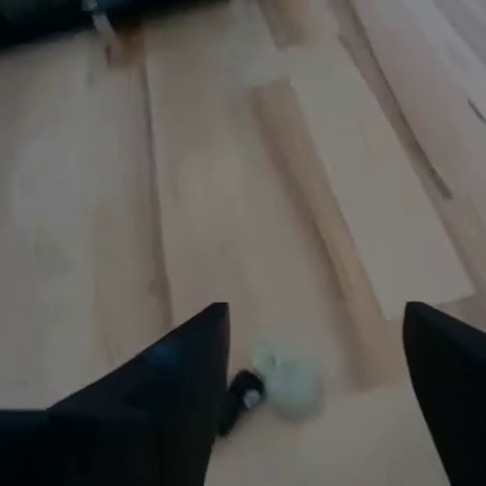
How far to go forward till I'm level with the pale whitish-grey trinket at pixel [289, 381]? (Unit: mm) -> 42 mm
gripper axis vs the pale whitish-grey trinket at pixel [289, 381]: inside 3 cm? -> no
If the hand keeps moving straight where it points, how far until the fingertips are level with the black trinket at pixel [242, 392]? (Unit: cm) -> 4.6 cm
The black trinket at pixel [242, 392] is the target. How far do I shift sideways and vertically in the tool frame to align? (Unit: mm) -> 22 mm to the left / 58 mm down
